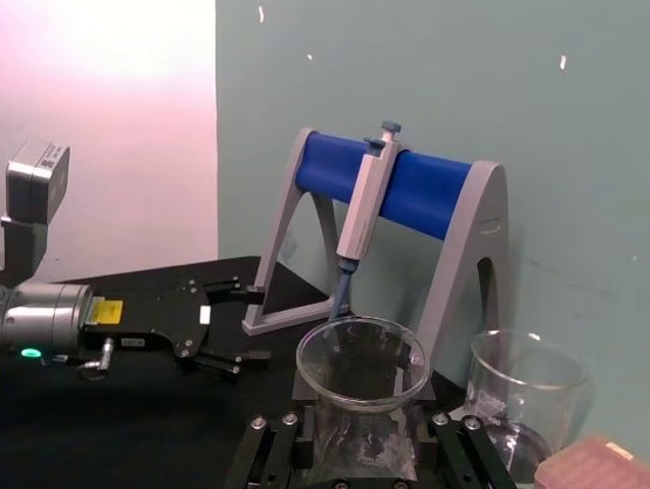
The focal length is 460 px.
pixel 346,360 or pixel 435,63 farther away: pixel 435,63
deeper of pixel 88,194 and pixel 61,368: pixel 88,194
camera depth of pixel 100,126: 96.5 centimetres
estimated depth of pixel 343,22: 64.1 centimetres
pixel 186,274 depth (from camera): 80.1 centimetres
